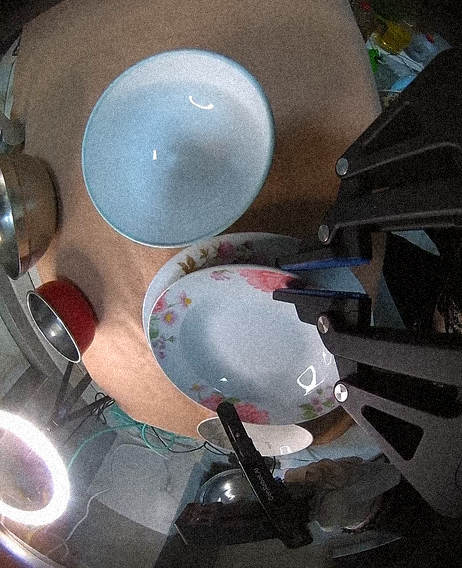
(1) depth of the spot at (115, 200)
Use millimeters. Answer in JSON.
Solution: {"estimate_mm": 113}
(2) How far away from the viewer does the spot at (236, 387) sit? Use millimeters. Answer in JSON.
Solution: {"estimate_mm": 207}
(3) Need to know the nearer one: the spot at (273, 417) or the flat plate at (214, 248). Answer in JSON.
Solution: {"estimate": "flat plate at (214, 248)"}
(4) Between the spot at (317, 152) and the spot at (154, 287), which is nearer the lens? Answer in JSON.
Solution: {"estimate": "spot at (317, 152)"}
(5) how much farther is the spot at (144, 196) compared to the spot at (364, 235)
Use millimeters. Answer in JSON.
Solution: {"estimate_mm": 54}
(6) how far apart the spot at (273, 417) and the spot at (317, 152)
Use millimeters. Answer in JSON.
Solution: {"estimate_mm": 233}
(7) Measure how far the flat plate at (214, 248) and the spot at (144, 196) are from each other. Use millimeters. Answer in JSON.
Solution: {"estimate_mm": 55}
